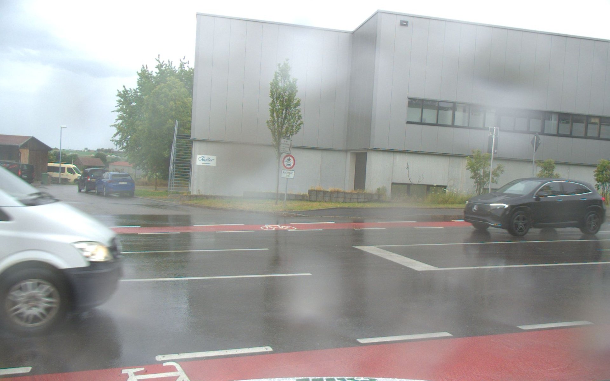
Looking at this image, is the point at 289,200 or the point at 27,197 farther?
the point at 289,200

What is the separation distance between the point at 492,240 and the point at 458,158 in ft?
58.6

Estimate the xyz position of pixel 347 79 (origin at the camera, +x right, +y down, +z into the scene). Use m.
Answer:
(2.44, -6.75, 33.74)

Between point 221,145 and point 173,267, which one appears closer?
point 173,267

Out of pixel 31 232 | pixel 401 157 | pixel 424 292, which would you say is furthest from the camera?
pixel 401 157

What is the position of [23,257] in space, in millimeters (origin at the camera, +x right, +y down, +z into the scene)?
(-2851, 669, 5097)

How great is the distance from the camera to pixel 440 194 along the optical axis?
2562 cm

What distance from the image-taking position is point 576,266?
975 centimetres

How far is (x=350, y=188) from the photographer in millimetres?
33612

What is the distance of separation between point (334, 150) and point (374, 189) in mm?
5526

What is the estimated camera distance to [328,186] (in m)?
34.0

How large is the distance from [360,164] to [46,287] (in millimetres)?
28318

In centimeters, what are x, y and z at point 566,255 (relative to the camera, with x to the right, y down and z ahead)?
(550, 139, 1100)

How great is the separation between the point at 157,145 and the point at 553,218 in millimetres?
31340

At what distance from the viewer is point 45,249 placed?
5503mm

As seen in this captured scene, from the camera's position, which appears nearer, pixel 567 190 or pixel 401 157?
pixel 567 190

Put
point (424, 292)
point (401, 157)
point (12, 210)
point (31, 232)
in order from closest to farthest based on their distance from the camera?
point (12, 210), point (31, 232), point (424, 292), point (401, 157)

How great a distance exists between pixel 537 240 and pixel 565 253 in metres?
2.22

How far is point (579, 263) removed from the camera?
1006 cm

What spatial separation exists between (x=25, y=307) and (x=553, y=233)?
546 inches

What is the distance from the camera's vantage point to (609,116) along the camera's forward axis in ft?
105

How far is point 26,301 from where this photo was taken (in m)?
5.05

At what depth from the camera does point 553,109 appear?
31.3 metres
